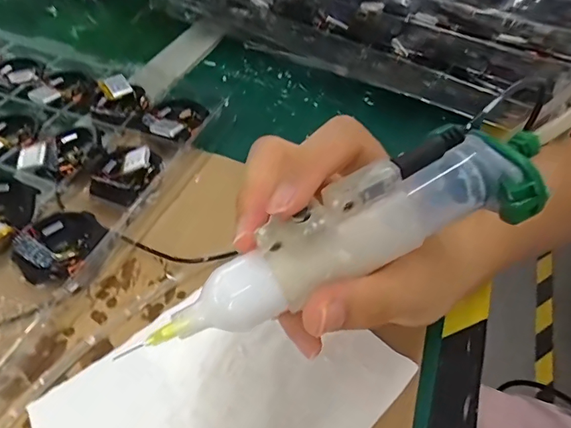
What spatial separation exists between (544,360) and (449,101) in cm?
94.8

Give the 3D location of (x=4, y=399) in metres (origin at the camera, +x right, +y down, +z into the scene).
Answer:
(-0.144, 0.096, 0.212)

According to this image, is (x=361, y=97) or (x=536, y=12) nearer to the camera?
(x=536, y=12)

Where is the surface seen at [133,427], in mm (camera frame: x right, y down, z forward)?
(-75, 105, 207)

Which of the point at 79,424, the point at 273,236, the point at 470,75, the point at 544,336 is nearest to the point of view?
the point at 273,236

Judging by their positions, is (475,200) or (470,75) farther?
(470,75)

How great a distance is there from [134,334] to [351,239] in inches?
6.08

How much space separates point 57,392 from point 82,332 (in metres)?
0.035

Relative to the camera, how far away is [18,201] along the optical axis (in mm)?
282

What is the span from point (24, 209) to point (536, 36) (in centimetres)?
39.8

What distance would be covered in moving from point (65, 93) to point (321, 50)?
0.237m

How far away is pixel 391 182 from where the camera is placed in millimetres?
150

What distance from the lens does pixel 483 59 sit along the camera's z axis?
0.369 m

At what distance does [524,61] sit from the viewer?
0.345 metres

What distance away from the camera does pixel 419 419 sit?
9.17 inches

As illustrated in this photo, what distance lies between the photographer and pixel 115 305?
0.831 ft

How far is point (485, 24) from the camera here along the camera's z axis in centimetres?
35.1

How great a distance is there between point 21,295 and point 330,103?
0.304m

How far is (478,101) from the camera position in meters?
0.365

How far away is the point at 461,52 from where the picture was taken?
1.185ft

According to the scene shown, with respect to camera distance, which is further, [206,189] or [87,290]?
[206,189]

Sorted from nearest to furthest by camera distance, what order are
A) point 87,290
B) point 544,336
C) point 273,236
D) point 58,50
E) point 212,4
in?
1. point 273,236
2. point 87,290
3. point 58,50
4. point 212,4
5. point 544,336

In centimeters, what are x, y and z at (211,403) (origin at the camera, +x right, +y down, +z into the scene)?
(-3.8, 9.8, 22.0)
